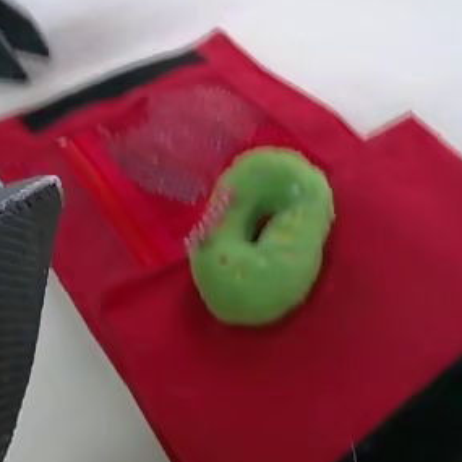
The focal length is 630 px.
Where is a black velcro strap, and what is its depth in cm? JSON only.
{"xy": [124, 81], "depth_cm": 39.8}
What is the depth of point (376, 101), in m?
0.38
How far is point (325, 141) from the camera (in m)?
0.35
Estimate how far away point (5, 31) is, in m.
0.41
